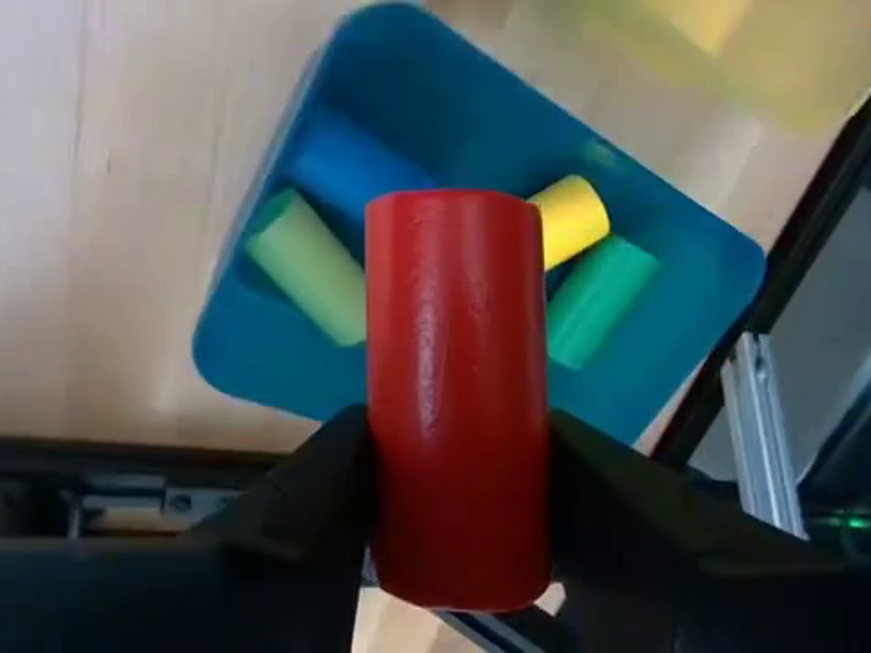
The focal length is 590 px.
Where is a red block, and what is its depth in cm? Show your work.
Position in the image: (458, 409)
Endpoints: (454, 190), (460, 608)
Size in pixels = √((460 − 454)² + (608 − 190)²) = 418 px
Physical size ≈ 5.9 cm
Distance = focal length × physical size ÷ size in pixels = 590 × 5.9 ÷ 418 = 8.3 cm
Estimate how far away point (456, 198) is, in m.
0.085
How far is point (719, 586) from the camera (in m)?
0.054
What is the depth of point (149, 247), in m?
0.227
